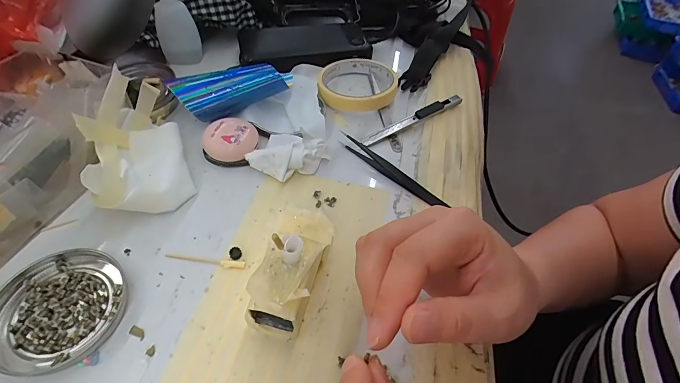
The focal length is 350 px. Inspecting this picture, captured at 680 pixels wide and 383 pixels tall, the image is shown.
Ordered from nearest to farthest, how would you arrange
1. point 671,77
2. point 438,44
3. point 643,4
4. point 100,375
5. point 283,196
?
point 100,375 < point 283,196 < point 438,44 < point 671,77 < point 643,4

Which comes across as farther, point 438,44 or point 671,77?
point 671,77

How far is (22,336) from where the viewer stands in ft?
0.714

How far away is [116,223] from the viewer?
0.277m

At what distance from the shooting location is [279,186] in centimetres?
30.8

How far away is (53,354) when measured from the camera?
8.39 inches

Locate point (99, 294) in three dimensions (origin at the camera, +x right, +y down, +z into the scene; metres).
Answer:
(-0.162, 0.070, 0.238)

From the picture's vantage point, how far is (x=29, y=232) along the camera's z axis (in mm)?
263

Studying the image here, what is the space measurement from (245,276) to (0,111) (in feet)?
0.776

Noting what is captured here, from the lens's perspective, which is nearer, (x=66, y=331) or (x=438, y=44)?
(x=66, y=331)

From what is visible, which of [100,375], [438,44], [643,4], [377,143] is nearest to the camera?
[100,375]

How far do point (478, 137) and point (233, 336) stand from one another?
0.300 metres

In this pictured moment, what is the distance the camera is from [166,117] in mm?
358

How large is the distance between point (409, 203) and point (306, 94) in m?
0.169

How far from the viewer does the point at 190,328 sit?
23.0 cm

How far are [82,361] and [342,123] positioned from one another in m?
0.284

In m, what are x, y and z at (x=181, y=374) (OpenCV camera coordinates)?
(-0.096, 0.111, 0.214)

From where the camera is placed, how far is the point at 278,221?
248 millimetres

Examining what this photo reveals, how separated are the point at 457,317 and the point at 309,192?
0.588ft

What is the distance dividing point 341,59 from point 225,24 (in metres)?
0.148

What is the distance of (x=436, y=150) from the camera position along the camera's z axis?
1.140 ft

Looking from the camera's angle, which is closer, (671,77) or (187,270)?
(187,270)

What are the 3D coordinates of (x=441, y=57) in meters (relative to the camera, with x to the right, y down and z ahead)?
(0.127, -0.168, 0.442)
